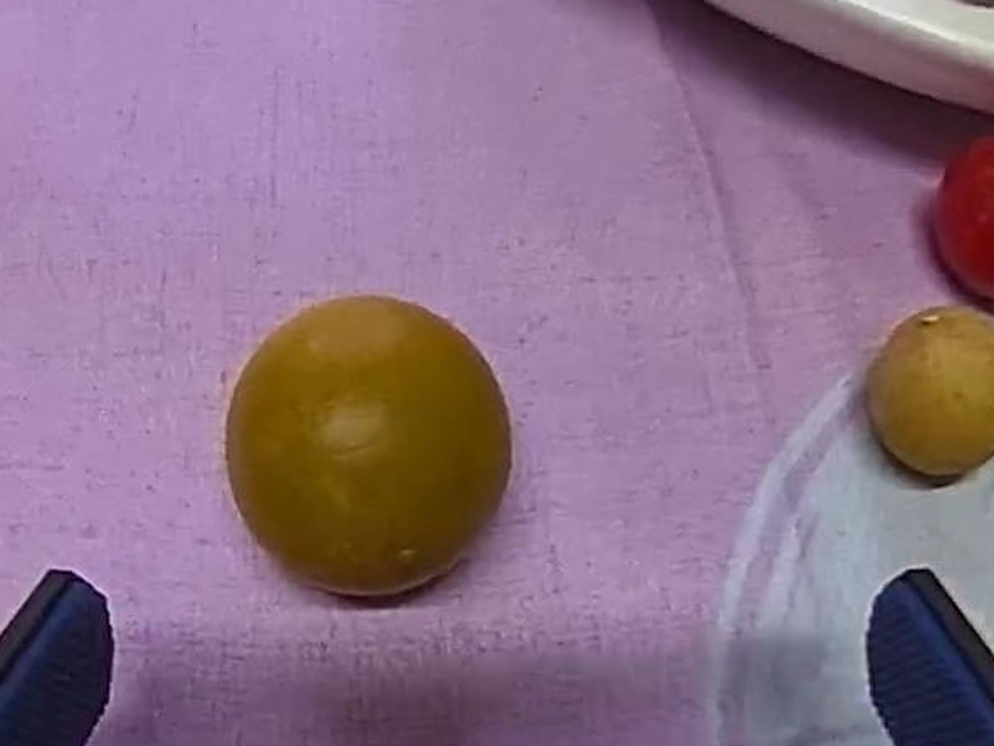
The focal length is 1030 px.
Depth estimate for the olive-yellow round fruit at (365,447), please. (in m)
0.122 m
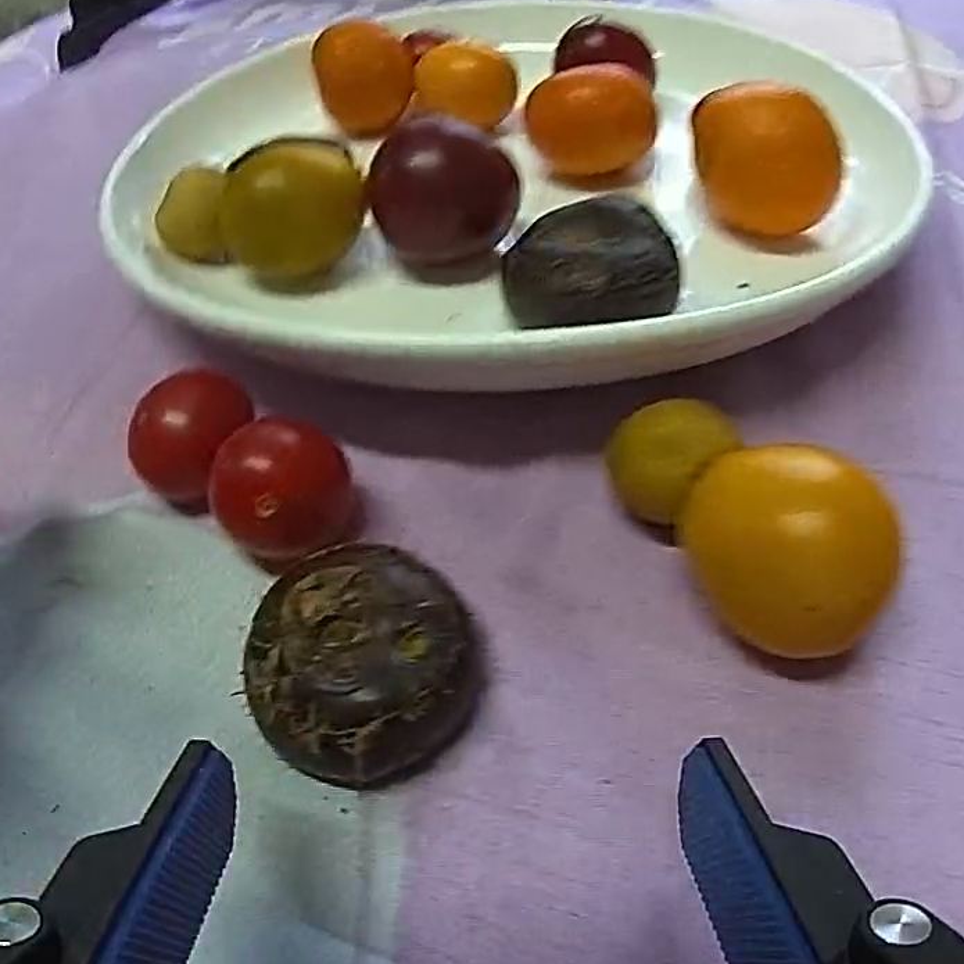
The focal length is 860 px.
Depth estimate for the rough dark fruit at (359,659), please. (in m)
0.137 m
